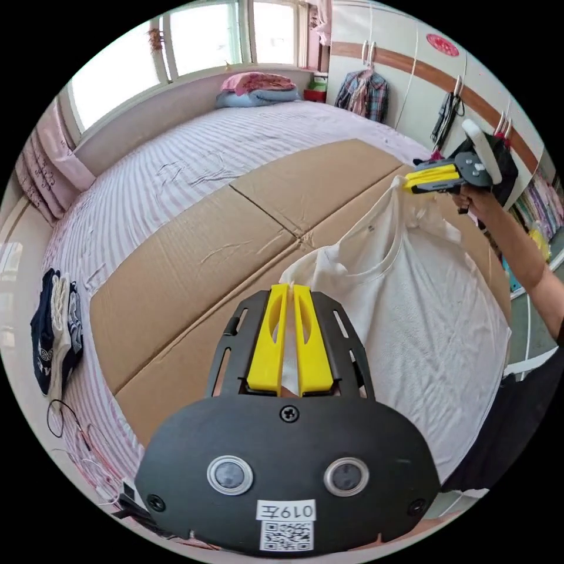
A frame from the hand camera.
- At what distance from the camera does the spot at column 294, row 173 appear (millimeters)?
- 389 millimeters.
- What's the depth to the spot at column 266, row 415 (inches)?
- 1.8 inches.
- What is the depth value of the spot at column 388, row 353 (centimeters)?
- 22.3 centimeters.
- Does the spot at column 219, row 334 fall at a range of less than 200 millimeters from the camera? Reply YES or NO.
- NO.
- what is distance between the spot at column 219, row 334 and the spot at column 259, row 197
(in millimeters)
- 305 millimeters.
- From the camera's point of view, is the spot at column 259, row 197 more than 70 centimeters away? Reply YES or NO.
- NO.
